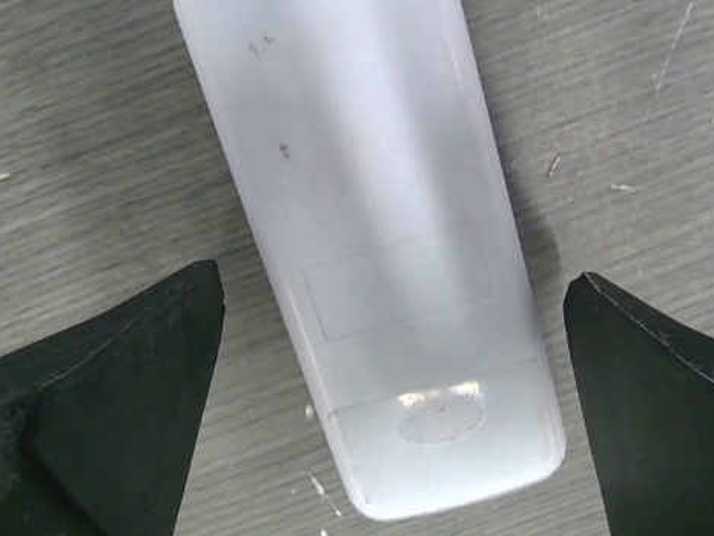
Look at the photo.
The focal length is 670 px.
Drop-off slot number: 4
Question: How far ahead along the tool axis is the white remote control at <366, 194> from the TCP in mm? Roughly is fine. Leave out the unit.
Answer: 7

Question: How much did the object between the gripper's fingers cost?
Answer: Can't tell from the photo.

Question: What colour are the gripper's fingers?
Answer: Black.

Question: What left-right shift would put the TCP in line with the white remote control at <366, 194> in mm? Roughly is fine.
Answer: 5 to the left

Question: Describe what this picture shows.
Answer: A long white plastic object with rounded corners, which looks like the back of a remote control, lies on a scuffed grey wood-grain surface between two black gripper fingers.

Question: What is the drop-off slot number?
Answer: 4

